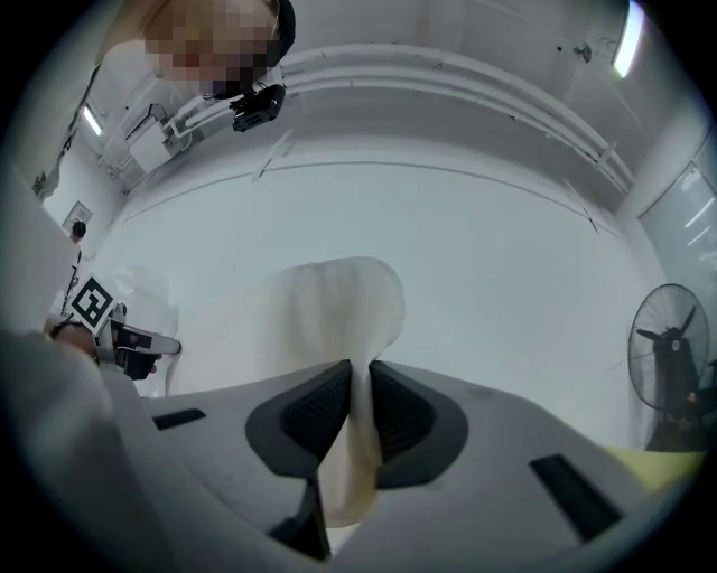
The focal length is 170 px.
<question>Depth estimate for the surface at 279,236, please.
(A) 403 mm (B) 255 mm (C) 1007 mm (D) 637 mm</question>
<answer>(D)</answer>
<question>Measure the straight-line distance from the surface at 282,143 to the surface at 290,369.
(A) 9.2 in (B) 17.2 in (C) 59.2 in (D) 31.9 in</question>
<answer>(C)</answer>
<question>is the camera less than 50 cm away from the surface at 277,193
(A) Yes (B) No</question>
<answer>(B)</answer>
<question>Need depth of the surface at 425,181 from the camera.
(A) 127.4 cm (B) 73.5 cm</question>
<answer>(B)</answer>
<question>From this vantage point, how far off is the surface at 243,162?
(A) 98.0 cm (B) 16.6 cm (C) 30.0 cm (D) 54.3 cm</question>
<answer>(A)</answer>
